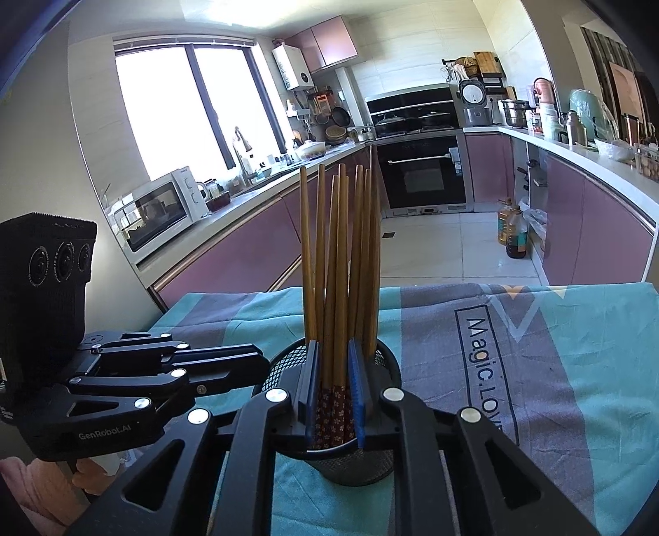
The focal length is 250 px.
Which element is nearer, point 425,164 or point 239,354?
point 239,354

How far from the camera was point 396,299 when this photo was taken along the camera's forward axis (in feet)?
0.998

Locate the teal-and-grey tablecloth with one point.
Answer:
[577, 371]

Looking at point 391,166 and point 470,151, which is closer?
point 470,151

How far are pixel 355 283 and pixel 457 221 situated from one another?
2197 millimetres

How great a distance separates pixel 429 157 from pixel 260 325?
2.162m

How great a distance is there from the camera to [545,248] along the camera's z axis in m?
0.999

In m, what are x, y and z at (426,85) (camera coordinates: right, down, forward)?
(0.951, -2.005, 1.796)

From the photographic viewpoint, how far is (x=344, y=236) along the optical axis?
143mm

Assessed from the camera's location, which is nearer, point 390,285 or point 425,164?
point 390,285

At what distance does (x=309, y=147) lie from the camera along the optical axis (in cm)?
184.7

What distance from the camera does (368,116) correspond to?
91.33 inches

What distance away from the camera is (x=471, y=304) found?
255 millimetres

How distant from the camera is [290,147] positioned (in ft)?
6.954

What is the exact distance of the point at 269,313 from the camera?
14.26 inches

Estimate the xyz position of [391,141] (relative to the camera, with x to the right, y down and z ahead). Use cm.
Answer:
(53.5, -130.4, 196.6)

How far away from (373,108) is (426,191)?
108.6cm

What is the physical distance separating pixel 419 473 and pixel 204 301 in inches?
21.20
